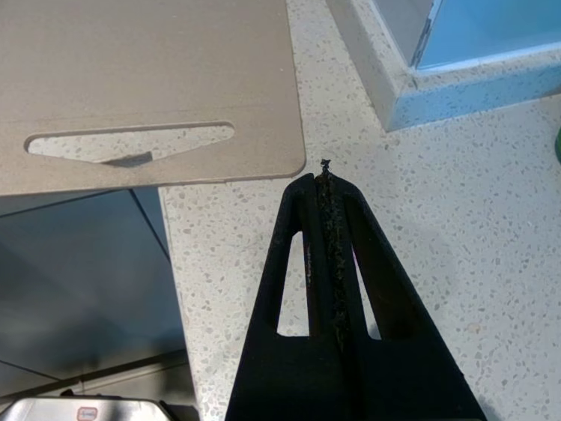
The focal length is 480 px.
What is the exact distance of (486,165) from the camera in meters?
0.352

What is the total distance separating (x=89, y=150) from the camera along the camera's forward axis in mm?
350

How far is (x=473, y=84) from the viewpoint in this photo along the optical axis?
0.338m

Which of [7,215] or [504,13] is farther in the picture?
[7,215]

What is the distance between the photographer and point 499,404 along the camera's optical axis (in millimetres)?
277

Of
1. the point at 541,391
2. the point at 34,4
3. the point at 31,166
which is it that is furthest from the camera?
the point at 34,4

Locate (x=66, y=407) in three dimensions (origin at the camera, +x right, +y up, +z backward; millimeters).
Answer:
(-388, -355, -856)

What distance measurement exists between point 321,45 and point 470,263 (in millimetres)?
209

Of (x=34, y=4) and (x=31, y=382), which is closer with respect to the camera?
(x=34, y=4)

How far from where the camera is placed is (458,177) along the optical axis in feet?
1.138

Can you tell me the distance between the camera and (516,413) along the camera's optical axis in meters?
0.275

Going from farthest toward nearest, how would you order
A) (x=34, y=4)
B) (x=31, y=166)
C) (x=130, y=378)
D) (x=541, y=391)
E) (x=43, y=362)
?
1. (x=130, y=378)
2. (x=43, y=362)
3. (x=34, y=4)
4. (x=31, y=166)
5. (x=541, y=391)

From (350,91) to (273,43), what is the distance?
0.249ft

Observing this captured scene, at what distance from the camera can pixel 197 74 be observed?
1.238ft

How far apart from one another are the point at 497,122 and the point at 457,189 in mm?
72

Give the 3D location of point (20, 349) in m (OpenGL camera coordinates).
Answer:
(-0.418, -0.223, -0.758)

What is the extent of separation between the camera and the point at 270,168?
13.47 inches

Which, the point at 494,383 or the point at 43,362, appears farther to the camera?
the point at 43,362

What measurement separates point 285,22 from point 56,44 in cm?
19.0

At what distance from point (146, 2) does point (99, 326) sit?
52.7 cm

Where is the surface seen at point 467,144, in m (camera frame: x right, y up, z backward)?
(0.139, 0.050, -0.360)

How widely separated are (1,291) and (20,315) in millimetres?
101

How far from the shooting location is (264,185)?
339 mm
